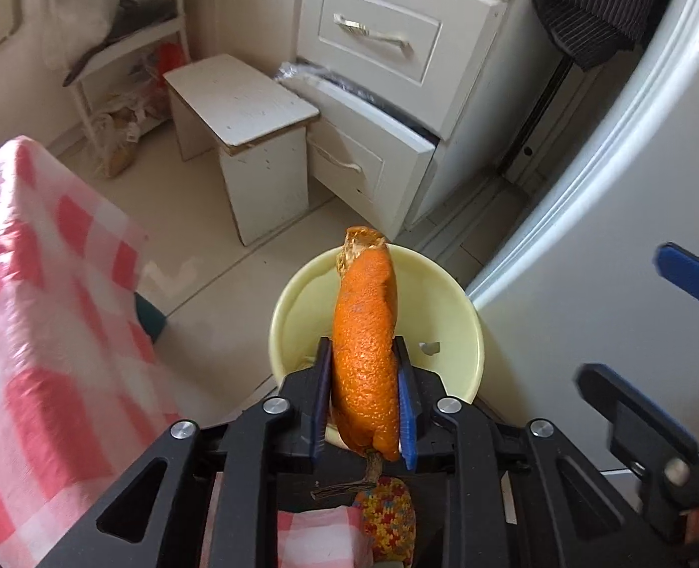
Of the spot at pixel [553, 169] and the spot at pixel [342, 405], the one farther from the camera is the spot at pixel [553, 169].
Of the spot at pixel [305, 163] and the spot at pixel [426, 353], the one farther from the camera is the spot at pixel [305, 163].
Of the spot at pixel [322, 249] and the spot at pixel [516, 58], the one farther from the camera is the spot at pixel [322, 249].
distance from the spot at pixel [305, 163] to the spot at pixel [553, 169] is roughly 0.706 m
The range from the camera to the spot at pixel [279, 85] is 0.467 m.
